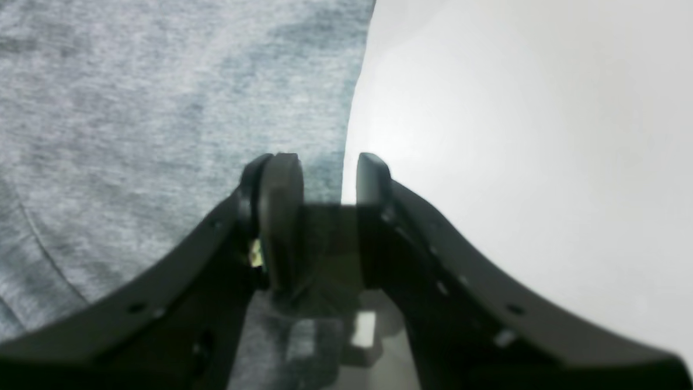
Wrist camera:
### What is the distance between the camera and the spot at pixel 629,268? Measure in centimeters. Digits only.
10.4

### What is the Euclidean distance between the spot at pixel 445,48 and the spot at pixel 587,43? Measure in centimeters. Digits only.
4.5

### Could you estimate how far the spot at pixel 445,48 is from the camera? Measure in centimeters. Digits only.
10.6

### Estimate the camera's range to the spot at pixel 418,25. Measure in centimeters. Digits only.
10.7

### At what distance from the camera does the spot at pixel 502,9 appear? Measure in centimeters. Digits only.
10.4

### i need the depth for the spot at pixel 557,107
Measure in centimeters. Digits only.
10.3

